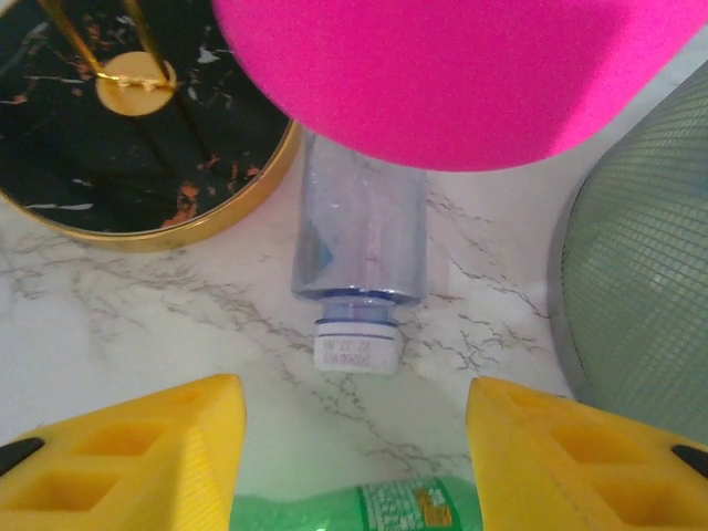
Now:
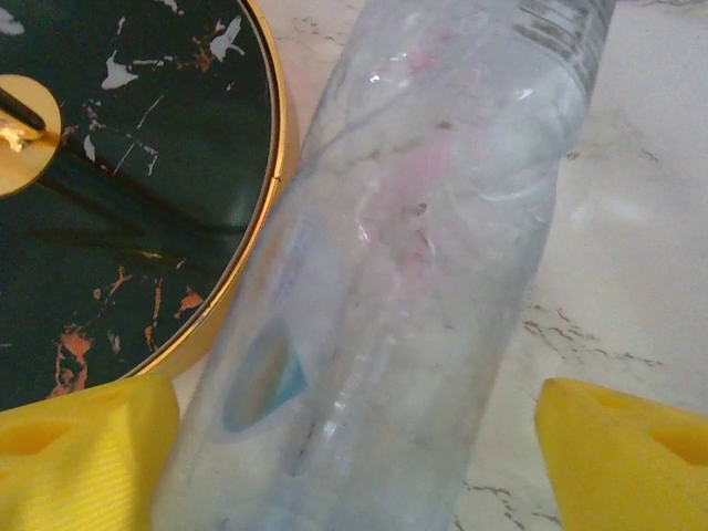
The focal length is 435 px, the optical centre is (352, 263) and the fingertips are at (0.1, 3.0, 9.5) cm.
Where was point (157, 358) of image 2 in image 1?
[235, 199]
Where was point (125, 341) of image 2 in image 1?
[217, 189]
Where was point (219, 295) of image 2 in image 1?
[268, 169]
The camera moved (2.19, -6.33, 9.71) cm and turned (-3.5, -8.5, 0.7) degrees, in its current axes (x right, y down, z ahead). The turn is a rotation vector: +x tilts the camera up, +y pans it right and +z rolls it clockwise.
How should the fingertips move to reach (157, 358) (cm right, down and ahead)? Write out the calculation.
In image 1: (235, 199)
Lens distortion: small
With the camera's turn undone = (235, 199) rotated by (3.5, 8.5, -0.7) degrees = (300, 175)
Parallax in y = 175 - 358 = -183 px
Pixels from centre = 175 - 263 = -88 px
Depth = (focal length * move down - pixels from centre * move ahead) / parallax = (435 * (-6.33) - (-88) * 9.71) / (-183) = (-2753.55 - (-854.48)) / (-183) = -1899.07 / (-183) = 10.4 cm
Right of the camera = (x - centre x) * depth / focal length = (157 - 352) * 10.4 / 435 = -4.7 cm
Down from the camera = (y - centre y) * depth / focal length = (358 - 263) * 10.4 / 435 = 2.3 cm
Offset = (right, down, depth) - fingertips = (-4.7, 2.3, 10.4) - (0.1, 3.0, 9.5) = (-4.8, -0.7, 0.9) cm
Between the fingers? maybe
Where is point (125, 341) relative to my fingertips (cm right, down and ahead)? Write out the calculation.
In image 1: (217, 189)
Lens distortion: small
With the camera's turn undone = (217, 189) rotated by (3.5, 8.5, -0.7) degrees = (283, 166)
Parallax in y = 166 - 341 = -175 px
Pixels from centre = 166 - 263 = -97 px
Depth = (focal length * move down - pixels from centre * move ahead) / parallax = (435 * (-6.33) - (-97) * 9.71) / (-175) = (-2753.55 - (-941.87)) / (-175) = -1811.68 / (-175) = 10.4 cm
Right of the camera = (x - centre x) * depth / focal length = (125 - 352) * 10.4 / 435 = -5.4 cm
Down from the camera = (y - centre y) * depth / focal length = (341 - 263) * 10.4 / 435 = 1.9 cm
Offset = (right, down, depth) - fingertips = (-5.4, 1.9, 10.4) - (0.1, 3.0, 9.5) = (-5.5, -1.1, 0.9) cm
Between the fingers? no
